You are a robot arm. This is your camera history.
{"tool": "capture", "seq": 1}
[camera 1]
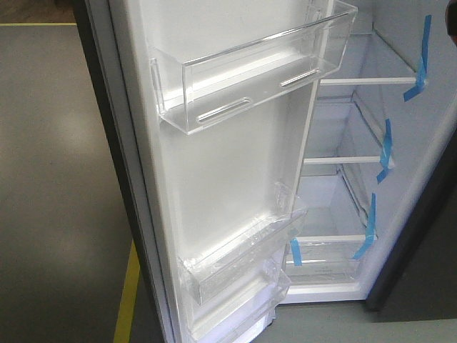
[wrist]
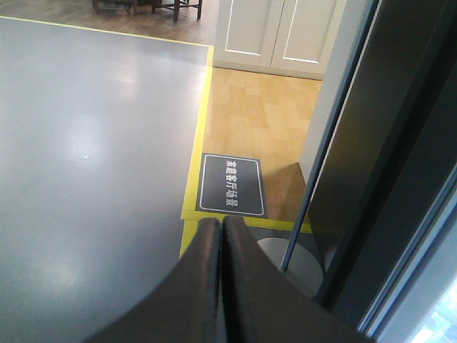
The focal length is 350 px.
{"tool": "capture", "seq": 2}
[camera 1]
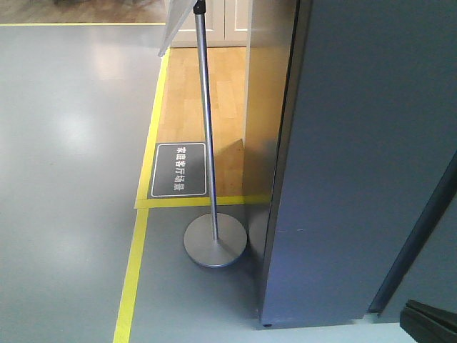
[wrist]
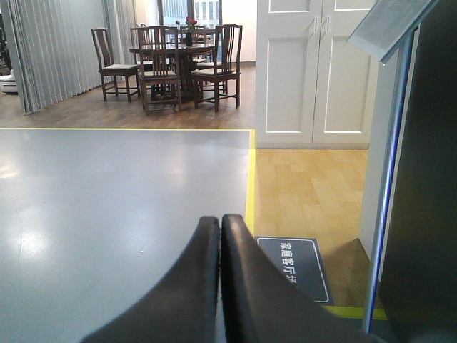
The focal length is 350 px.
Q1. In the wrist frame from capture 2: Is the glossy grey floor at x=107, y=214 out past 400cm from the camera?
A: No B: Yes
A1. A

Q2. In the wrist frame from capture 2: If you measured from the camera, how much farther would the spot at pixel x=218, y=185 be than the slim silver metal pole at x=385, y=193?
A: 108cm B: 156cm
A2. B

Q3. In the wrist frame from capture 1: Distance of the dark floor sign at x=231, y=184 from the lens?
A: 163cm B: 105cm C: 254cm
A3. A

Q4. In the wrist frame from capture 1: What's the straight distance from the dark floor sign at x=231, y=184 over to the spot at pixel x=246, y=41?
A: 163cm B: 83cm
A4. A

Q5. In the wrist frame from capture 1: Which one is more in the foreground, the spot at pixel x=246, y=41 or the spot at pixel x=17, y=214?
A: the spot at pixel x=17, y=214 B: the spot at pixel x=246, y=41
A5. A

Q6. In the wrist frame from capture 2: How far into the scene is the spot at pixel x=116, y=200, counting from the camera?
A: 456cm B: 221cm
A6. B

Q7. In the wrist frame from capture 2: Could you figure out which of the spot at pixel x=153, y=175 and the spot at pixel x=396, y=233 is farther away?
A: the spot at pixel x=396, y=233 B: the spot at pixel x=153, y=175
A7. B

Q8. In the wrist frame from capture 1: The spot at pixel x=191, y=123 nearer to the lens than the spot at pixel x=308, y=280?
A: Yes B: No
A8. B

